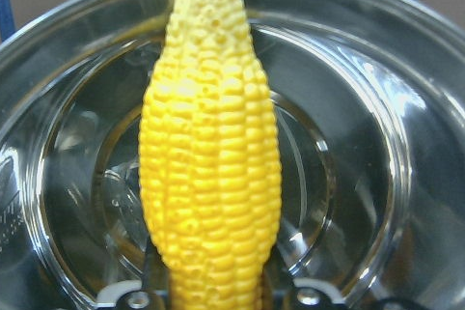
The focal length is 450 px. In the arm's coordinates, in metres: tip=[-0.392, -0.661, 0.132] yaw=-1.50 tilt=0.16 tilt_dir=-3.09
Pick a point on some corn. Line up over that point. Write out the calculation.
Corn: at (208, 145)
Where the gripper would land: (208, 261)
Error right in the image ≈ -0.002 m
Error up in the image ≈ 0.049 m
Image right, in the arm's axes = (cos(yaw), sin(yaw)) = (cos(-1.50), sin(-1.50)) = (0.071, -0.997)
Image up, in the arm's axes = (-sin(yaw), cos(yaw)) = (0.997, 0.071)
Move = error right · image right + error up · image up = -0.002 · (0.071, -0.997) + 0.049 · (0.997, 0.071) = (0.049, 0.005) m
Target = tip + move = (-0.392, -0.661) + (0.049, 0.005) = (-0.343, -0.656) m
Length of the move = √(0.049² + 0.005²) = 0.049 m
Lined up already (within 0.02 m)? 0.049 ≥ 0.02, so no
